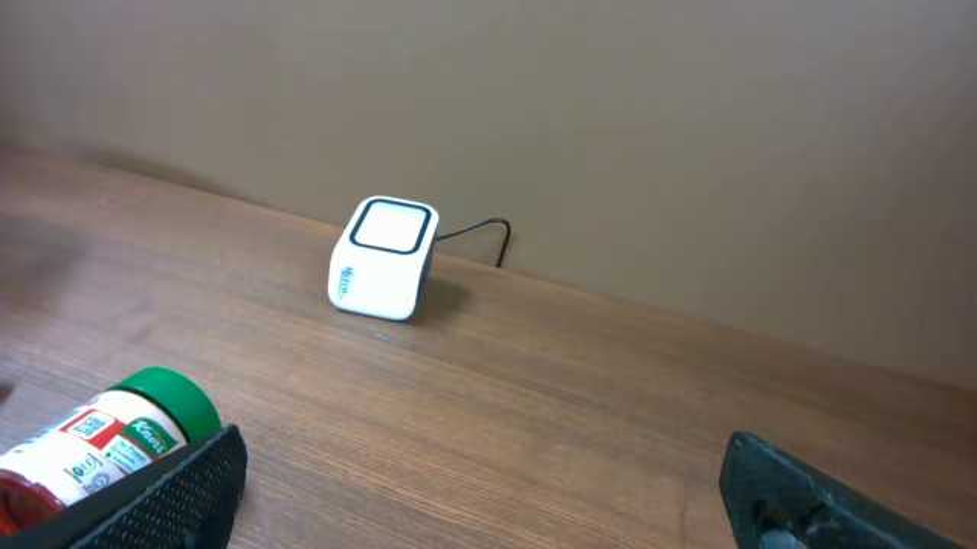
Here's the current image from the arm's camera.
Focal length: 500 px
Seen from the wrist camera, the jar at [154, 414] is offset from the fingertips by 17.4 cm to the left.
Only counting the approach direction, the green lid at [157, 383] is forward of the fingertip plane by 15.0 cm.
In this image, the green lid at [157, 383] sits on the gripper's left.
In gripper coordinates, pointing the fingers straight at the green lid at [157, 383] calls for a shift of 18.2 cm to the left and 9.8 cm down.
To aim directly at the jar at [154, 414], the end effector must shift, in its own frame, down.
